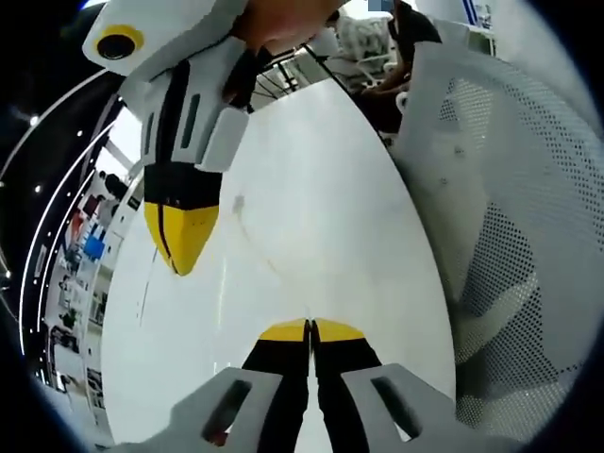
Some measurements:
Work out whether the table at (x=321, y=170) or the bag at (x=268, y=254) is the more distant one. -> Farther: the table
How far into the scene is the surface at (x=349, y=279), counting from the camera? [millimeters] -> 188 mm, roughly.
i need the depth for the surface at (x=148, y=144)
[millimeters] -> It's roughly 87 mm from the lens.
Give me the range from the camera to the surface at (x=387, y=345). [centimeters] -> The depth is 14.0 cm.
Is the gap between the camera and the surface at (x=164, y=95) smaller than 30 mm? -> no
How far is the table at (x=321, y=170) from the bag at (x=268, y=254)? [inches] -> Straight line: 5.7 in.
